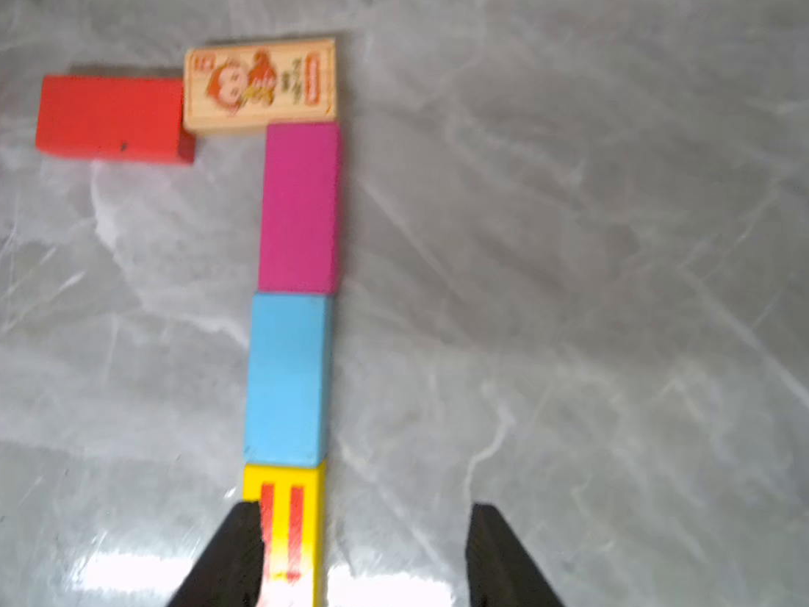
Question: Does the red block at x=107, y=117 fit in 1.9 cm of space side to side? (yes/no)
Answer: no

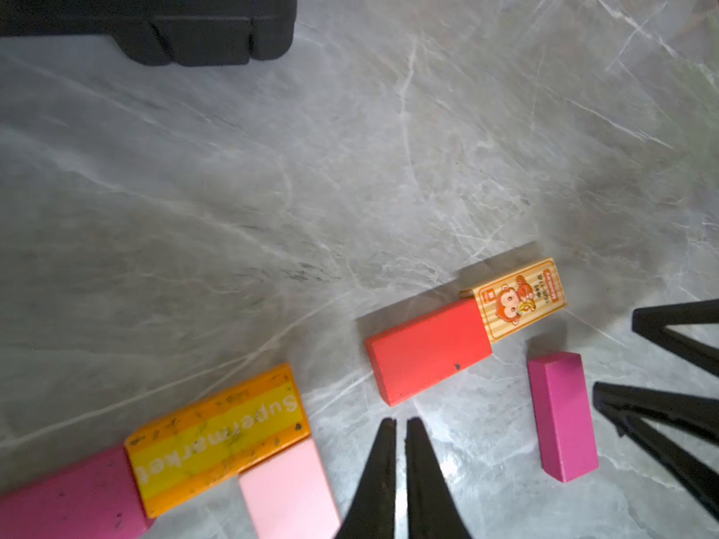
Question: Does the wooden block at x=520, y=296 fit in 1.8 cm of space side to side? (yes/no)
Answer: no

